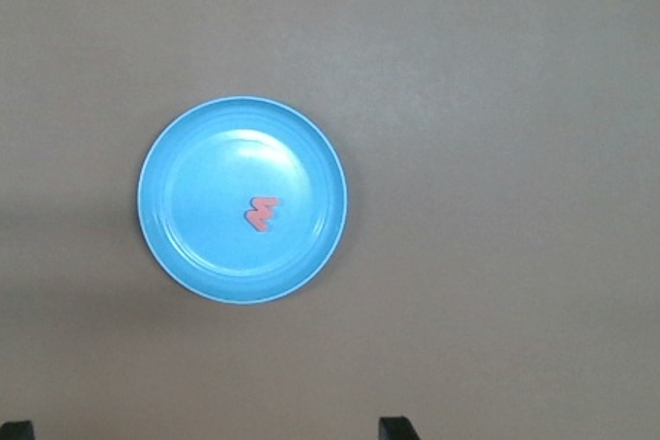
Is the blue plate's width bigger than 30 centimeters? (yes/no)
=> no
